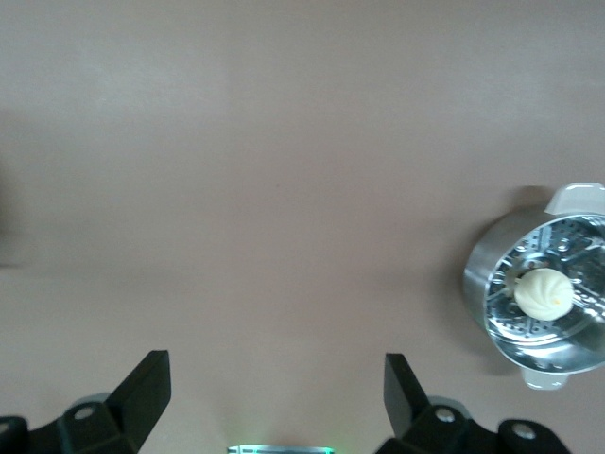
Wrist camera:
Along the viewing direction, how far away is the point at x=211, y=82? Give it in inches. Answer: 20.2 in
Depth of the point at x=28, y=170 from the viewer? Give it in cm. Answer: 55.1 cm
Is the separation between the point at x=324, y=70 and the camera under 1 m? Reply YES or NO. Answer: YES
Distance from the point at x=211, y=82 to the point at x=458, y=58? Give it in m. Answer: 0.343 m
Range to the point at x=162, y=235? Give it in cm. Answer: 57.1 cm
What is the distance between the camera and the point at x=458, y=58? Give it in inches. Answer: 19.6 in
